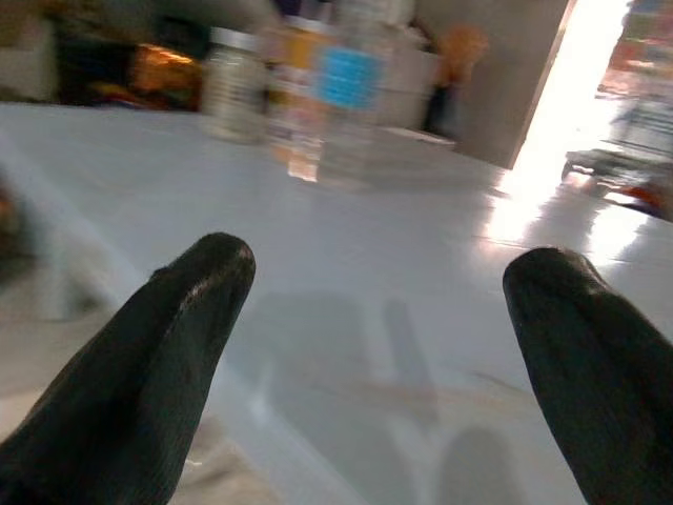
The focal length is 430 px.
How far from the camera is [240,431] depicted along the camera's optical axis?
186 millimetres

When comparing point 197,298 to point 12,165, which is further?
point 12,165

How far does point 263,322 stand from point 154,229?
0.137 meters

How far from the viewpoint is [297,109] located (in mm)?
505

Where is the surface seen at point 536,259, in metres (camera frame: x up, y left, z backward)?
(-0.002, -0.043, -0.091)

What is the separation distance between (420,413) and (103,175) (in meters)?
0.358

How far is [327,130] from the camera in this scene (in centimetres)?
45.7

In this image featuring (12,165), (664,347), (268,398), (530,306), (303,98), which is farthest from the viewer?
(303,98)

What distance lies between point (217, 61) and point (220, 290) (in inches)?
21.64

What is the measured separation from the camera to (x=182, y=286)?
0.244 feet

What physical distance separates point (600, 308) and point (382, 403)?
140 millimetres

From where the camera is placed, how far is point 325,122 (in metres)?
0.456

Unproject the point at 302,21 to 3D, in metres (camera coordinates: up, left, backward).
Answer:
(0.255, 0.039, -0.474)

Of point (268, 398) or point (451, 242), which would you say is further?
point (451, 242)

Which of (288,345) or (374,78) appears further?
(374,78)

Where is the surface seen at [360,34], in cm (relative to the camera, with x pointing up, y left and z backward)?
(21.0, -2.3, -41.4)

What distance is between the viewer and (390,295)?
0.284 metres

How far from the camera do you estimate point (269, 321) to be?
23.6 cm

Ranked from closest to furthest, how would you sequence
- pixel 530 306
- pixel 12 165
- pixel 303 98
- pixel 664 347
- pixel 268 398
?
1. pixel 664 347
2. pixel 530 306
3. pixel 268 398
4. pixel 12 165
5. pixel 303 98

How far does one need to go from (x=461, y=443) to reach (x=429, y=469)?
22 millimetres

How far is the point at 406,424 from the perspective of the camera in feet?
0.618

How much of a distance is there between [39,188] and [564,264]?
0.401 m

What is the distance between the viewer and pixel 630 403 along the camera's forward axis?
6.3cm
